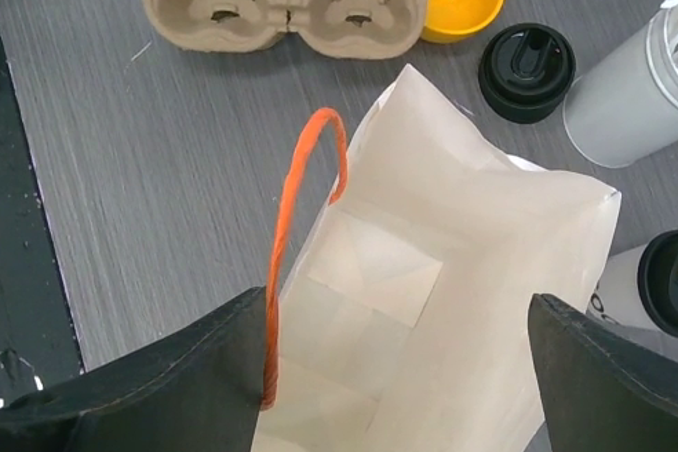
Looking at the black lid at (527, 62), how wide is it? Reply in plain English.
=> Just about 9.1 cm.
